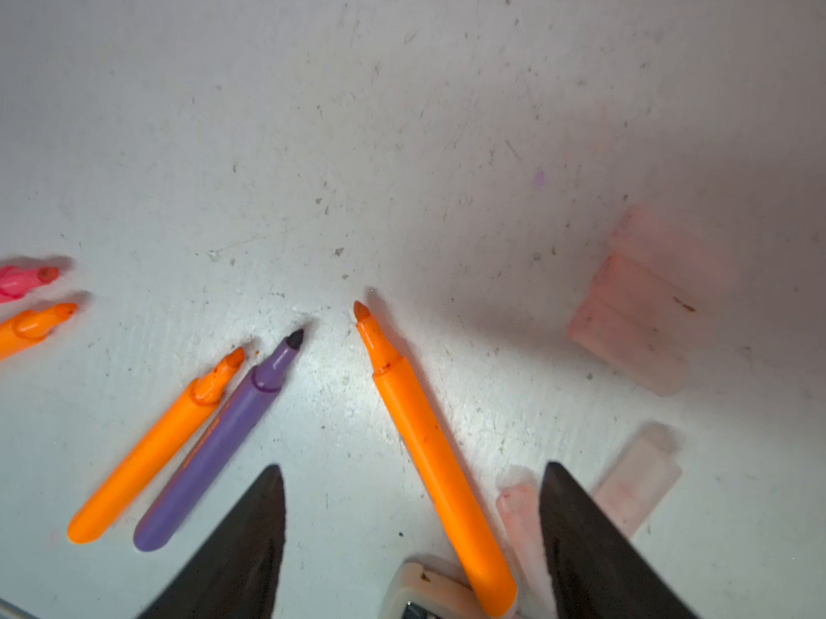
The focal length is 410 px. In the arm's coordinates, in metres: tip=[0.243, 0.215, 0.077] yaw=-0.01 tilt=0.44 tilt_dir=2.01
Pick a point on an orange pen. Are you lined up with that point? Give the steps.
Orange pen: at (195, 404)
Spot straight below the gripper: (434, 376)
Gap right in the picture: about -0.095 m
Gap up in the picture: about -0.013 m
Picture right, in the arm's axes = (cos(yaw), sin(yaw)) = (cos(-0.01), sin(-0.01)) = (1.000, -0.010)
Picture up, in the arm's axes = (-sin(yaw), cos(yaw)) = (0.010, 1.000)
Move = gap right * picture right + gap up * picture up = -0.095 * (1.000, -0.010) + (-0.013) * (0.010, 1.000) = (-0.095, -0.012) m
Goal = tip + move = (0.243, 0.215) + (-0.095, -0.012) = (0.148, 0.203) m
Distance to move = sqrt((-0.095)^2 + (-0.012)^2) = 0.096 m
Lined up (within 0.02 m)? 0.096 >= 0.02, so no
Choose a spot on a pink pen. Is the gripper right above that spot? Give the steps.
Pink pen: at (0, 286)
Spot straight below the gripper: (434, 376)
Gap right in the picture: about -0.189 m
Gap up in the picture: about 0.030 m
Picture right, in the arm's axes = (cos(yaw), sin(yaw)) = (cos(-0.01), sin(-0.01)) = (1.000, -0.010)
Picture up, in the arm's axes = (-sin(yaw), cos(yaw)) = (0.010, 1.000)
Move = gap right * picture right + gap up * picture up = -0.189 * (1.000, -0.010) + 0.030 * (0.010, 1.000) = (-0.189, 0.032) m
Goal = tip + move = (0.243, 0.215) + (-0.189, 0.032) = (0.054, 0.247) m
Distance to move = sqrt((-0.189)^2 + 0.032^2) = 0.192 m
Lined up (within 0.02 m)? 0.192 >= 0.02, so no
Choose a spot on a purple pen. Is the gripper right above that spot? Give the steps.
Purple pen: at (256, 392)
Spot straight below the gripper: (434, 376)
Gap right in the picture: about -0.069 m
Gap up in the picture: about -0.006 m
Picture right, in the arm's axes = (cos(yaw), sin(yaw)) = (cos(-0.01), sin(-0.01)) = (1.000, -0.010)
Picture up, in the arm's axes = (-sin(yaw), cos(yaw)) = (0.010, 1.000)
Move = gap right * picture right + gap up * picture up = -0.069 * (1.000, -0.010) + (-0.006) * (0.010, 1.000) = (-0.069, -0.005) m
Goal = tip + move = (0.243, 0.215) + (-0.069, -0.005) = (0.174, 0.210) m
Distance to move = sqrt((-0.069)^2 + (-0.005)^2) = 0.069 m
Lined up (within 0.02 m)? 0.069 >= 0.02, so no
